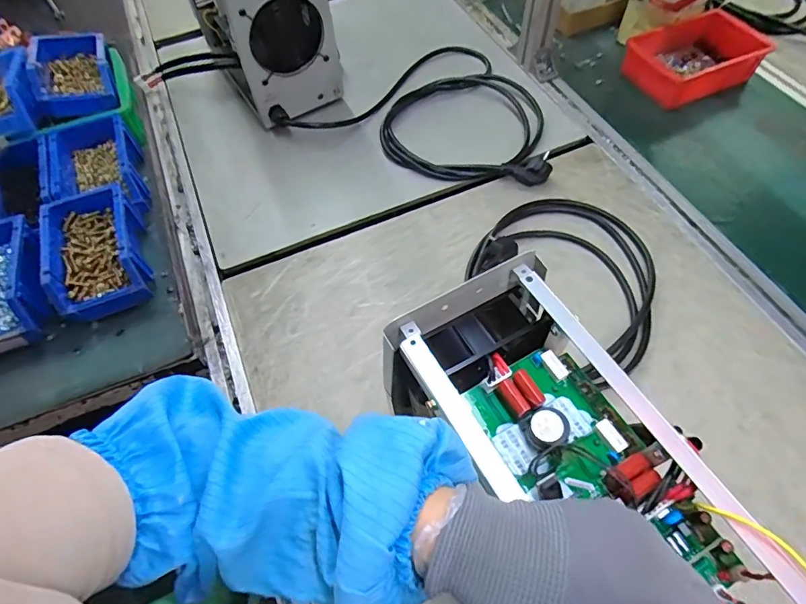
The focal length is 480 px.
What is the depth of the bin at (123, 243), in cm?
62.7
